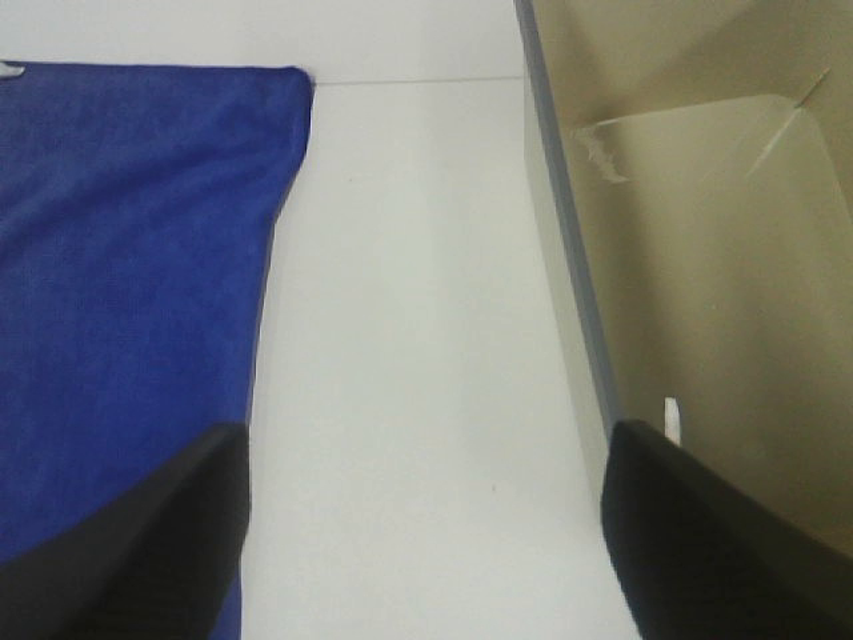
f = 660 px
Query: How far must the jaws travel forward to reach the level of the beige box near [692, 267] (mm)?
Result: 354 mm
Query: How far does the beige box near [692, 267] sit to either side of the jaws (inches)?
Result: right 7.8 in
